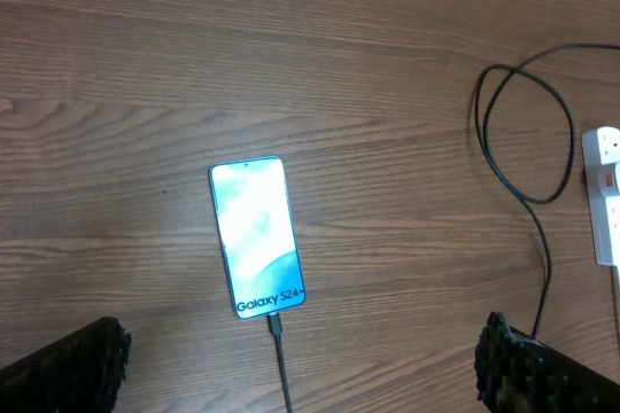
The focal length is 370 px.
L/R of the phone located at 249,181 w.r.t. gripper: left
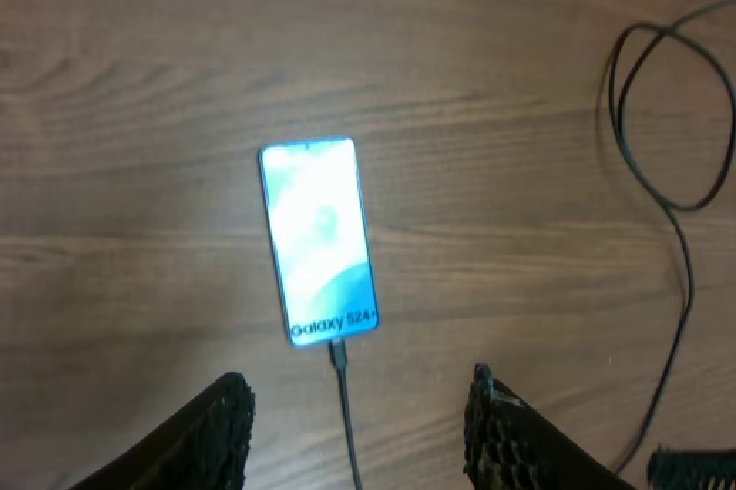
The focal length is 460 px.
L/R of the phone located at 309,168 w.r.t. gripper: left
